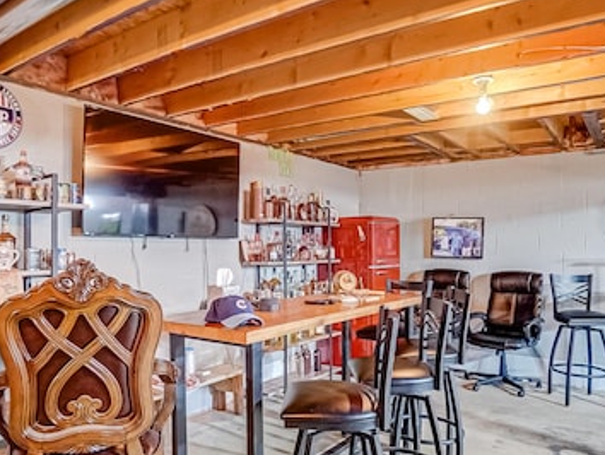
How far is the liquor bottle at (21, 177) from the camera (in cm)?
297.7
